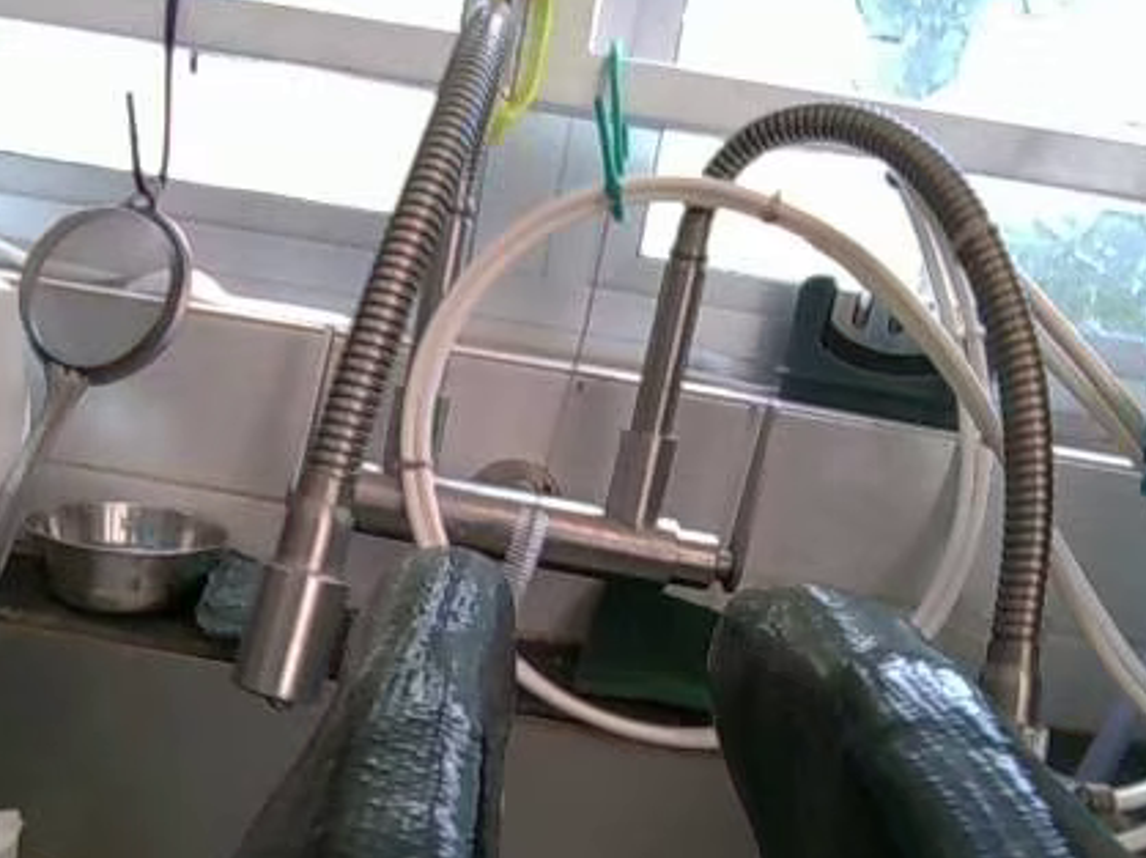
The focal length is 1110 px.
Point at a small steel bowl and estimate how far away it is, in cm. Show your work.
Pixel: (122, 557)
Edges: (42, 557), (217, 557)
Size in pixels = 217 - 42 = 175 px
Physical size: about 7.1 cm
Distance from the camera = focal length * physical size / size in pixels = 1110 * 7.1 / 175 = 45.0 cm
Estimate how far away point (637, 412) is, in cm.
44.1
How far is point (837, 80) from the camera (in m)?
0.53
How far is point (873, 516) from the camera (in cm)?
48.7
